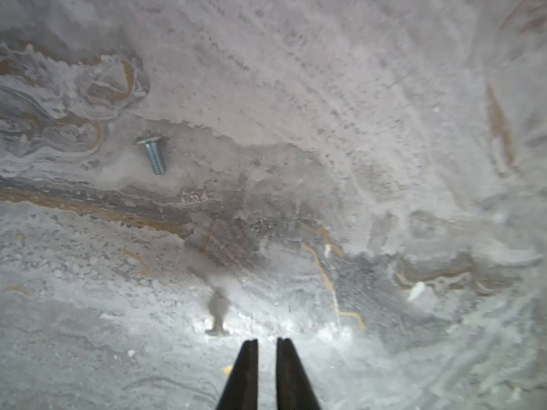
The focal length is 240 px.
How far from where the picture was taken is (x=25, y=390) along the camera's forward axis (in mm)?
112

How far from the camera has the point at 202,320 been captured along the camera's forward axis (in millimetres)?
122

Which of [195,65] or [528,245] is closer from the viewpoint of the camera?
[195,65]

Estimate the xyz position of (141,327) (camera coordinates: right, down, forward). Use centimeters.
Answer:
(-6.6, 5.7, 11.7)

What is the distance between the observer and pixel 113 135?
10.3 centimetres

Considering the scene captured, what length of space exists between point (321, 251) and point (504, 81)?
12.7 cm

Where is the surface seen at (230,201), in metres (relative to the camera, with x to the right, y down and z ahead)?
(-0.021, -0.001, 0.116)

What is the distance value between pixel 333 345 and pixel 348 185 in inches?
3.37

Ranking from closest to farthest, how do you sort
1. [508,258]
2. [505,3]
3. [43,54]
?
[43,54]
[505,3]
[508,258]

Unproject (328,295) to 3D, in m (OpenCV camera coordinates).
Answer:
(0.030, 0.046, 0.133)

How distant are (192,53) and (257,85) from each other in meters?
0.03

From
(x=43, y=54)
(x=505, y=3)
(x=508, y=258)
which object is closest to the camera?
(x=43, y=54)

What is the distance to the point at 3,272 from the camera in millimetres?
103

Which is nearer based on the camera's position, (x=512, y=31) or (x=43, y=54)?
(x=43, y=54)

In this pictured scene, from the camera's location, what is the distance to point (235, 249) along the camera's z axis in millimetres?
120

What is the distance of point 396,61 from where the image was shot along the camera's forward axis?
12.0 centimetres

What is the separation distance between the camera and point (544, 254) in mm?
155

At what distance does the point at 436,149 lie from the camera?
5.15 inches

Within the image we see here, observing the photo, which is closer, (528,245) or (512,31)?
(512,31)

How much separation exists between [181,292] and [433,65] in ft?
0.54

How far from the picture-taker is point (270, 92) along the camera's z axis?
11.2 cm

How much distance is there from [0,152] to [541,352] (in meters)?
0.33
